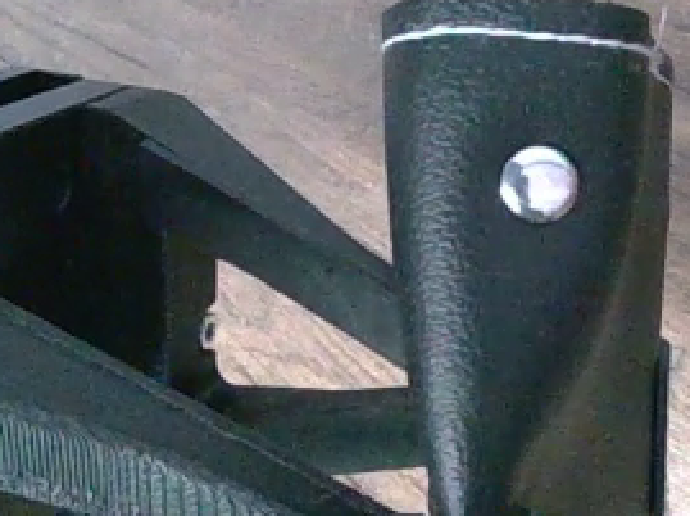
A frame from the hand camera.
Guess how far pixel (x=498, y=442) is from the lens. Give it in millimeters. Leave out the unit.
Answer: 84
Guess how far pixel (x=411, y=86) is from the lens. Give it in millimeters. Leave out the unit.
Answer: 86
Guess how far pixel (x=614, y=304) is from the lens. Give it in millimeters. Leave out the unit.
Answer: 88
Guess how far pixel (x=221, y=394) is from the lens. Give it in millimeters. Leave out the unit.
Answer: 175
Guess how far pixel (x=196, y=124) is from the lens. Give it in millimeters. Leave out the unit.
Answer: 163
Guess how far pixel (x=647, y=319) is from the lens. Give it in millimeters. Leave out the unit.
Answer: 98
